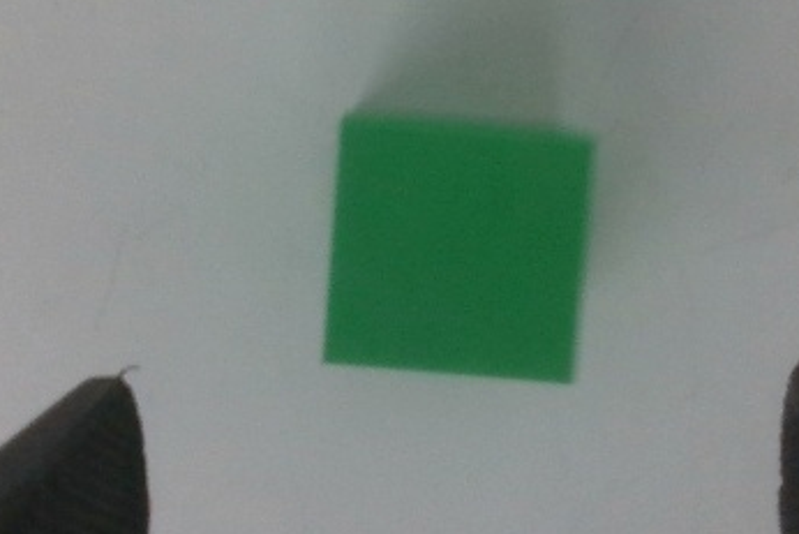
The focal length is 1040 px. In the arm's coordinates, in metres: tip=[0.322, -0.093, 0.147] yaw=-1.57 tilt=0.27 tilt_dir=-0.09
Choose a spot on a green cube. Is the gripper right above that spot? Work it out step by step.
Green cube: pixel (460, 190)
Where the gripper would land: (444, 285)
Offset right in the picture ≈ 0.003 m
Offset up in the picture ≈ 0.018 m
Picture right, in the arm's axes = (cos(yaw), sin(yaw)) = (cos(-1.57), sin(-1.57)) = (0.001, -1.000)
Picture up, in the arm's axes = (-sin(yaw), cos(yaw)) = (1.000, 0.001)
Move = offset right × picture right + offset up × picture up = 0.003 × (0.001, -1.000) + 0.018 × (1.000, 0.001) = (0.018, -0.003) m
Goal = tip + move = (0.322, -0.093) + (0.018, -0.003) = (0.340, -0.096) m
Length of the move = √(0.018² + (-0.003)²) = 0.018 m
Lined up (within 0.02 m)? 0.018 < 0.02, so yes
